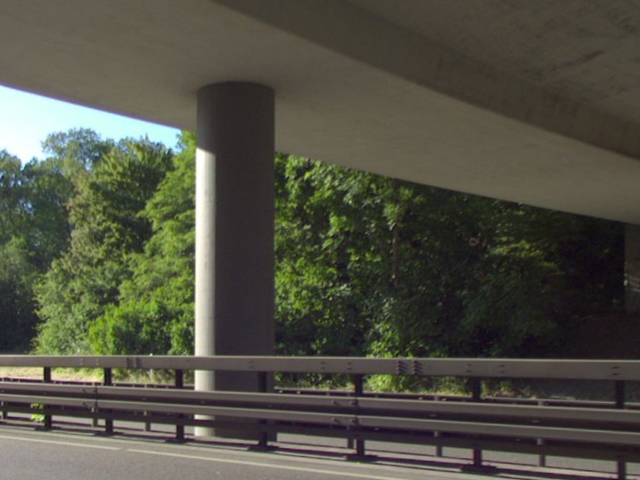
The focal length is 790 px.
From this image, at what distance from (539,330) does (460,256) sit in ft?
12.2

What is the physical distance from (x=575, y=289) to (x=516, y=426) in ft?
82.4

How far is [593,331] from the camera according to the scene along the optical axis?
94.2 ft

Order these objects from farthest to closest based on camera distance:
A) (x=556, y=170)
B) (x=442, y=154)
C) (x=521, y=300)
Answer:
(x=521, y=300)
(x=556, y=170)
(x=442, y=154)

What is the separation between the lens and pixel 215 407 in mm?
9958

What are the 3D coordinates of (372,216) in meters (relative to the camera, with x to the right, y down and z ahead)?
(1.58, -0.68, 27.16)

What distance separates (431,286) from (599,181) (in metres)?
9.19

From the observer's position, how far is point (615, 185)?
20.4m

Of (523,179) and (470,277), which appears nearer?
(523,179)

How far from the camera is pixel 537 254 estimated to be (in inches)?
1193

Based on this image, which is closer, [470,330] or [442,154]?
[442,154]

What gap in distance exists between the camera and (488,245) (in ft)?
107

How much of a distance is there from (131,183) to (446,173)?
3598 centimetres

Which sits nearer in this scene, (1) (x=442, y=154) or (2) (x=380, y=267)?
(1) (x=442, y=154)

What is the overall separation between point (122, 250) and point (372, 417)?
4231 centimetres

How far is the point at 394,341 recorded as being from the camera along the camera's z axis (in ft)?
92.9

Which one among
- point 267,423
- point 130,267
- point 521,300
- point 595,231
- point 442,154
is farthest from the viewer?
point 130,267

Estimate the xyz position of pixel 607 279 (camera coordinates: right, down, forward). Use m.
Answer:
(10.15, 1.56, 32.24)

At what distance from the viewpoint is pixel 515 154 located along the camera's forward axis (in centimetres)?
1686

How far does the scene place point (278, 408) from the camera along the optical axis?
9563 mm

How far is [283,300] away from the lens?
3214 cm

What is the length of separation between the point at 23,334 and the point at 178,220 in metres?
33.2

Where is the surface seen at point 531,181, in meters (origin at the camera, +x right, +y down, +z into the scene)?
(4.60, -1.21, 19.90)
